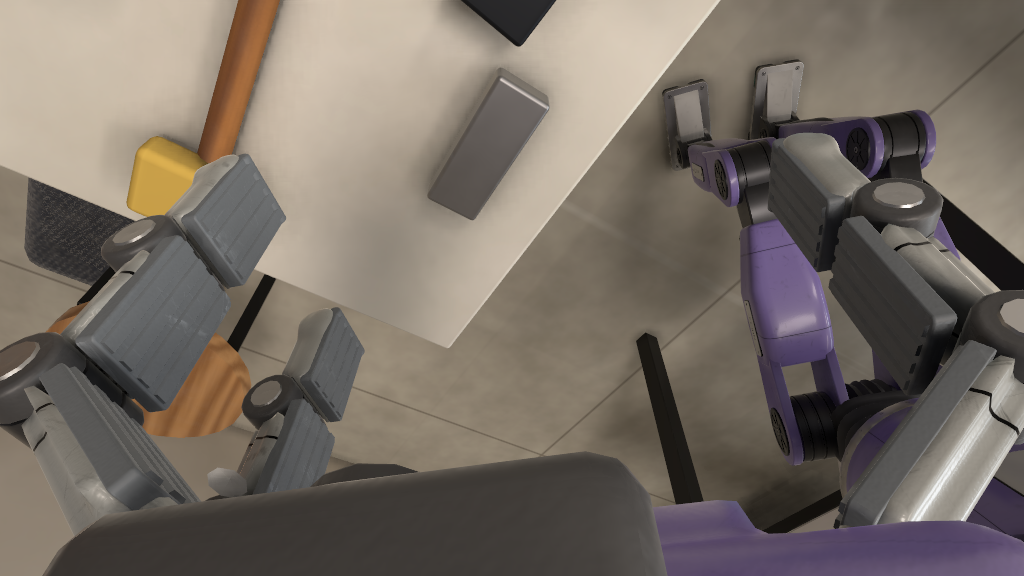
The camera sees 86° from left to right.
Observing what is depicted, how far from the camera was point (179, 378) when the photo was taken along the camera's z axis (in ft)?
0.34

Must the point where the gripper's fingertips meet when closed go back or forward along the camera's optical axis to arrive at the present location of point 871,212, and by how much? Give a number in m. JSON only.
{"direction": "back", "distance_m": 0.045}

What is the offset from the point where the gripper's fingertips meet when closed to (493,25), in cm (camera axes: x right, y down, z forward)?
(-1.7, -15.9, 21.7)

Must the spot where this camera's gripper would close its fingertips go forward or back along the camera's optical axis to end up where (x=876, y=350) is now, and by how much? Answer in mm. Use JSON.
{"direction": "back", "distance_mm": 48}

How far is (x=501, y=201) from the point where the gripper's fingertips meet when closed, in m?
0.38

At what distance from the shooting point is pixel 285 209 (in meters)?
0.53

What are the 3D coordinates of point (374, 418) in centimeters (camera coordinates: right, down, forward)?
(-51.2, 48.6, 204.4)

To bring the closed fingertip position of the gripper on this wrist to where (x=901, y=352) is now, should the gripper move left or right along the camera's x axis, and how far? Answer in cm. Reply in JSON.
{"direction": "right", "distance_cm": 6.4}

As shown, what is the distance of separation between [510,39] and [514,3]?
2.3cm

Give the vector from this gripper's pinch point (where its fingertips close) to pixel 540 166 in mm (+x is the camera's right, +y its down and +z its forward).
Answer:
(22, -93, 350)

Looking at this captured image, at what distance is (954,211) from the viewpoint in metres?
1.05

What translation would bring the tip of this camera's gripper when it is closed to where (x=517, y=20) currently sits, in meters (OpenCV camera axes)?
(-0.001, -0.161, 0.215)

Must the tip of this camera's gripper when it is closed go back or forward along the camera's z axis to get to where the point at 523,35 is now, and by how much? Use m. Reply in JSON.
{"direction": "forward", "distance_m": 0.221}

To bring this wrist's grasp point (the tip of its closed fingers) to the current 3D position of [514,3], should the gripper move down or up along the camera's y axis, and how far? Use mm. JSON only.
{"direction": "up", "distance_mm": 169}

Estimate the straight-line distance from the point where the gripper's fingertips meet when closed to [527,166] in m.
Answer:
0.36

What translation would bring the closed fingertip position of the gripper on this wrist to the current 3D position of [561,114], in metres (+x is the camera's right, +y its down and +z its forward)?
(0.038, -0.130, 0.318)

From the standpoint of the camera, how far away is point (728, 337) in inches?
69.86

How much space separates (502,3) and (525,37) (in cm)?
2.6

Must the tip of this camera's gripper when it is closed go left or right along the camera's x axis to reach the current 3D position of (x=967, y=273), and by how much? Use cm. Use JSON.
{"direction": "right", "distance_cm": 7.7}

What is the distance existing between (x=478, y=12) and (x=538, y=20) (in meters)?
0.04
